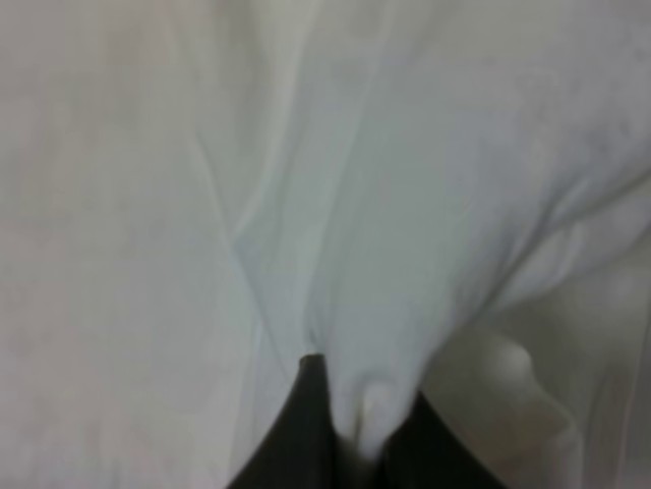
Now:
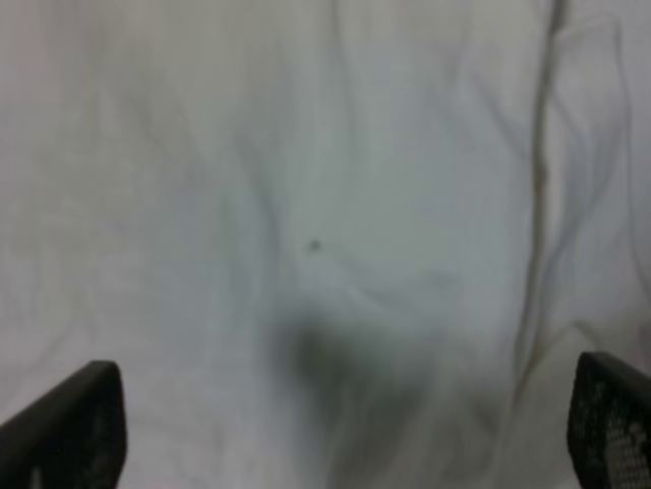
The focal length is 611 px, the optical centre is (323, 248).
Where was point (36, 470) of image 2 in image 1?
on the gripper
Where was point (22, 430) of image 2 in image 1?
on the gripper
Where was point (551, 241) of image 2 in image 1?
out of view
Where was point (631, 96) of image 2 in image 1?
out of view
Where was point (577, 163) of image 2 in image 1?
out of view
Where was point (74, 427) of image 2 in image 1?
on the gripper
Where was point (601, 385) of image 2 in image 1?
on the gripper
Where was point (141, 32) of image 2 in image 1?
[376, 77]
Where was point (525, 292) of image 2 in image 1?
out of view
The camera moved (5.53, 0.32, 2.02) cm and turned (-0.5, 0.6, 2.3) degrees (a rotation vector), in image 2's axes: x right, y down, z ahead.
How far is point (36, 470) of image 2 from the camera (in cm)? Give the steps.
Same point in image 1: it moves with the camera, so can't triangulate
Depth ≈ 8.7 cm
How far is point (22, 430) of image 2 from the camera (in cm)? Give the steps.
Same point in image 1: it moves with the camera, so can't triangulate
Depth ≈ 9.1 cm
